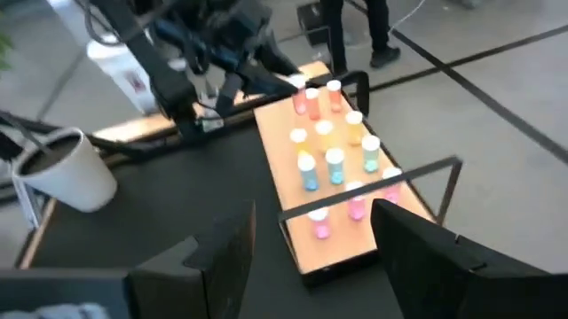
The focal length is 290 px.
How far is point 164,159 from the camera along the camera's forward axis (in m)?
0.678

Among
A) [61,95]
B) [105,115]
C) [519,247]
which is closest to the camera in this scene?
[519,247]

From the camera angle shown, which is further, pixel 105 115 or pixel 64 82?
pixel 64 82

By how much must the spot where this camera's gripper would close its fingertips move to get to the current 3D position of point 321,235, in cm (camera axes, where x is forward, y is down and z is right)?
(30.4, 8.9, 4.2)

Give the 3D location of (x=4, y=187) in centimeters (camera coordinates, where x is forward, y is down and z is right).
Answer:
(70.3, 6.6, -69.5)

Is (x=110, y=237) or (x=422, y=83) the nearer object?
(x=110, y=237)

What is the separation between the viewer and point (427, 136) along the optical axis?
5.518ft

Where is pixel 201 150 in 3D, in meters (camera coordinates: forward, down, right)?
(0.676, -0.025, -0.199)

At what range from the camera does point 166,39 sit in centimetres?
38.2

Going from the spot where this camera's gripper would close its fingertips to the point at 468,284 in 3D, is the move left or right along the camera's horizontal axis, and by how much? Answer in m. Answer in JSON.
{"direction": "right", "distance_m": 0.026}

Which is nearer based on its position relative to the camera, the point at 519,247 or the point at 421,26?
the point at 519,247

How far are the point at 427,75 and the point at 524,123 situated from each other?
711 millimetres

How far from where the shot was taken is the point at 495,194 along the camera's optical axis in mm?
1346

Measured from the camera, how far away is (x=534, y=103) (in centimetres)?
168.4

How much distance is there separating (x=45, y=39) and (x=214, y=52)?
200.26 inches

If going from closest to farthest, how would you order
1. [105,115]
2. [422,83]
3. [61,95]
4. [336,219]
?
1. [336,219]
2. [422,83]
3. [105,115]
4. [61,95]

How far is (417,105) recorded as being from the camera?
188.5 centimetres

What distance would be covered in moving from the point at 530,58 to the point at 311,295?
246.2 centimetres

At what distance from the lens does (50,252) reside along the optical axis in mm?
558

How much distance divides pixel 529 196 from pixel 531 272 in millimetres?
1652

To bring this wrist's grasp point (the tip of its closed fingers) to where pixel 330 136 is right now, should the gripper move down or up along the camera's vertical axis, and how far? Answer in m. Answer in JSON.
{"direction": "up", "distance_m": 0.064}

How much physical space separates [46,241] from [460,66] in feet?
8.115

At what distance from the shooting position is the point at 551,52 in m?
1.965

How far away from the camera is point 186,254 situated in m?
0.064

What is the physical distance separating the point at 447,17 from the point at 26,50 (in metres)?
5.124

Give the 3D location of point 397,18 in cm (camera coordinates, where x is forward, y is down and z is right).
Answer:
(278.9, -140.2, 109.8)

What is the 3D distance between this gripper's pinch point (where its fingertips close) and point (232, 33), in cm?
31.1
